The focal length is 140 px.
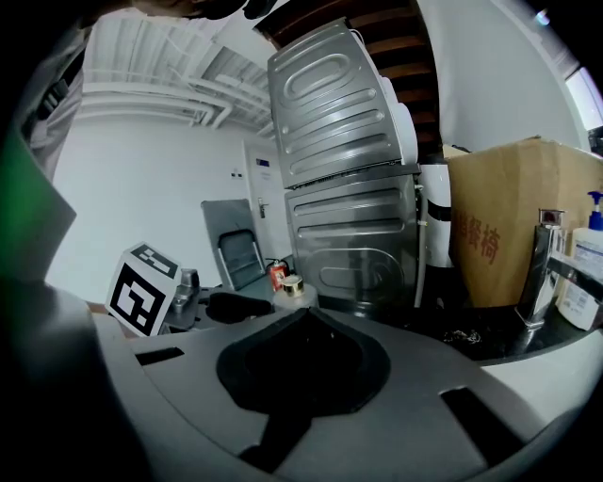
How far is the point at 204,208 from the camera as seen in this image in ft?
4.332

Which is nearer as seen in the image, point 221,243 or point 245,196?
point 221,243

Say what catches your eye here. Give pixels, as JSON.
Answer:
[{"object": "chrome faucet", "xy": [537, 264]}, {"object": "brown cardboard box", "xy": [498, 225]}]

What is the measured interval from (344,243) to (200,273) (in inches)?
65.35

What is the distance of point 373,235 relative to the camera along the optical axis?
442 mm

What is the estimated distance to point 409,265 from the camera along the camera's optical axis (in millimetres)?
397

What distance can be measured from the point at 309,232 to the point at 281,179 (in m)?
2.323

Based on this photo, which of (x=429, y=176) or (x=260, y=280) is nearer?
(x=429, y=176)

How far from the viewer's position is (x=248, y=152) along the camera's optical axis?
6.443 ft

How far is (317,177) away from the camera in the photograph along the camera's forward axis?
1.631ft

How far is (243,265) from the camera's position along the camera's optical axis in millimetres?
1684

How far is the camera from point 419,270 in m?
0.384

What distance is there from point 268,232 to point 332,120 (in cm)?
202.4

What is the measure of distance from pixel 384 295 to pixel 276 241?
2.132m

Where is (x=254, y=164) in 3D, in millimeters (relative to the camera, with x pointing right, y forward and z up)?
(-840, 2077, 1215)

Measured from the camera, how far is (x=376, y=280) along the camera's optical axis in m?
0.466

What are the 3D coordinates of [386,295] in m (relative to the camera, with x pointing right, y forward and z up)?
(0.290, 0.455, -0.203)

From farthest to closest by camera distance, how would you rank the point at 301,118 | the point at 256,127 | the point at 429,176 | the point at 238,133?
1. the point at 256,127
2. the point at 238,133
3. the point at 429,176
4. the point at 301,118
